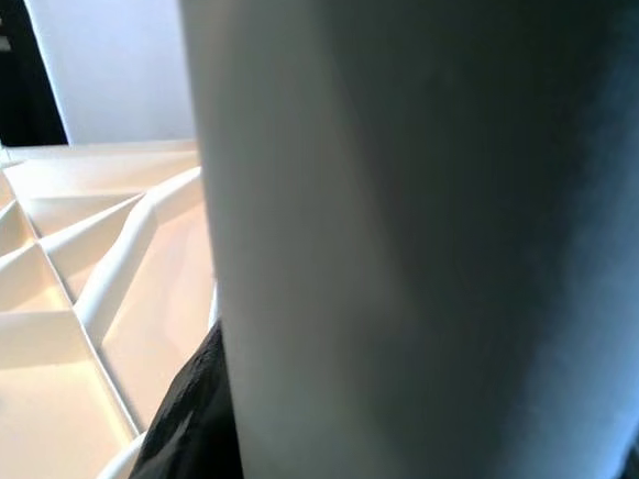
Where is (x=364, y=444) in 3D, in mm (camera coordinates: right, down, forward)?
(6, 29, 62)

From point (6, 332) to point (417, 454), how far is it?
0.220 metres

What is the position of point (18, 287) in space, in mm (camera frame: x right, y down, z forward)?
(-168, 27, 250)

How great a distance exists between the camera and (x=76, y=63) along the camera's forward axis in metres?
0.576

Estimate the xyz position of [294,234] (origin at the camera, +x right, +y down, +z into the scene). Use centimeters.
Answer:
(-0.3, -0.1, 5.5)

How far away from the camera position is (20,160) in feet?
1.471

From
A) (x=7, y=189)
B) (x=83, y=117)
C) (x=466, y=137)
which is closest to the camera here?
(x=466, y=137)

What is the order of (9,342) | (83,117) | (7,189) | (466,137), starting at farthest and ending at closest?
(83,117)
(7,189)
(9,342)
(466,137)

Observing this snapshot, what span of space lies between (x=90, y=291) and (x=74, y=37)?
47.4cm

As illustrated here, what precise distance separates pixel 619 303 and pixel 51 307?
25.4 centimetres

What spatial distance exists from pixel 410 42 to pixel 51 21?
0.663m

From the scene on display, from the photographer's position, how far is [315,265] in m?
0.056

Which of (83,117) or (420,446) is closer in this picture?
(420,446)

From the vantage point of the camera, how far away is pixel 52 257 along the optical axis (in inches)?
10.68

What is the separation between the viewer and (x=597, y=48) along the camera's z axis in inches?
1.60

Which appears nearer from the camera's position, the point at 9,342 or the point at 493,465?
the point at 493,465

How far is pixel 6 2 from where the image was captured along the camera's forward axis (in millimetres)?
546

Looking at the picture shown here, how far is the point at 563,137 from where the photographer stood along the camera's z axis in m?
0.044

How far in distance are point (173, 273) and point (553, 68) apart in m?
0.239

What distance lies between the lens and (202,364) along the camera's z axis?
69 mm

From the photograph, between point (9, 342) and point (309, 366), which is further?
point (9, 342)

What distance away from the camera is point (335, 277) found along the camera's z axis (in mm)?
55

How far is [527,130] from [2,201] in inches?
17.08
